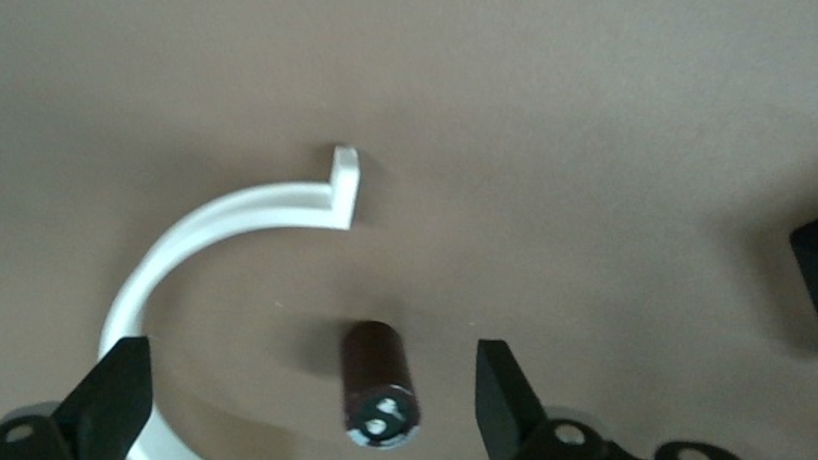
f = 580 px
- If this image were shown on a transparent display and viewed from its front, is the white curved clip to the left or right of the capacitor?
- left
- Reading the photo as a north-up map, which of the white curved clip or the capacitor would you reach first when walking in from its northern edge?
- the white curved clip
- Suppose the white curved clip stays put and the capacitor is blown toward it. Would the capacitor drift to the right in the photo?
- no
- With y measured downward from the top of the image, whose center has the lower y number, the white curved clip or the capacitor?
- the white curved clip
